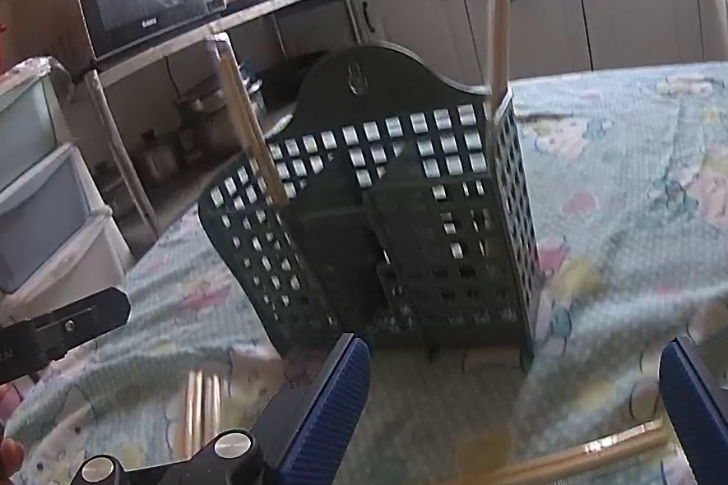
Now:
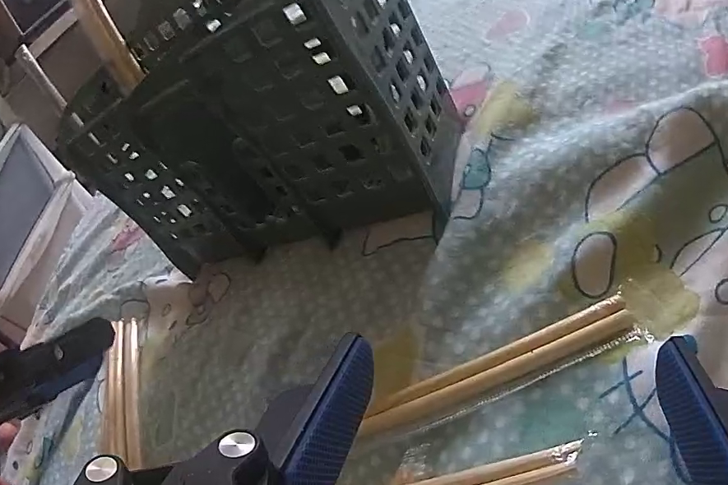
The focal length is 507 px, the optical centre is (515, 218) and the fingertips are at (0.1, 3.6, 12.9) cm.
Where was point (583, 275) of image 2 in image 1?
[636, 407]
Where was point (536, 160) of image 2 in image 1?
[606, 323]
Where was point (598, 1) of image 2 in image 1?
[654, 196]
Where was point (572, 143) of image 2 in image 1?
[634, 315]
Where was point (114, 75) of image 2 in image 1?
[253, 165]
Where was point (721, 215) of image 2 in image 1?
out of view
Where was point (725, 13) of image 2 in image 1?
out of view
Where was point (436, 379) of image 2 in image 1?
[523, 465]
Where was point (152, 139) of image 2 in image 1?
[302, 240]
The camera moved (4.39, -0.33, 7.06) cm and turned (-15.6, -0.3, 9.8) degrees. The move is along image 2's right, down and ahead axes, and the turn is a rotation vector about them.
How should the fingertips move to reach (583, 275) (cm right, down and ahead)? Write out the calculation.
In image 1: (636, 407)
Lens distortion: too large to triangulate
Depth ≈ 15.7 cm
Right of the camera = (x - centre x) × depth / focal length = (583 - 515) × 15.7 / 507 = 2.1 cm
Down from the camera = (y - centre y) × depth / focal length = (275 - 218) × 15.7 / 507 = 1.8 cm
From the fingertips = (right, down, depth) - fingertips = (2.1, 1.8, 15.7) - (0.1, 3.6, 12.9) = (2.0, -1.8, 2.8) cm
Between the fingers? no
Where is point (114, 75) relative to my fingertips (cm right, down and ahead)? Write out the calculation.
In image 1: (253, 165)
Lens distortion: too large to triangulate
Depth ≈ 20.4 cm
Right of the camera ≈ -21.9 cm
Down from the camera ≈ -7.8 cm
From the fingertips = (right, down, depth) - fingertips = (-21.9, -7.8, 20.4) - (0.1, 3.6, 12.9) = (-22.0, -11.4, 7.5) cm
Between the fingers? no
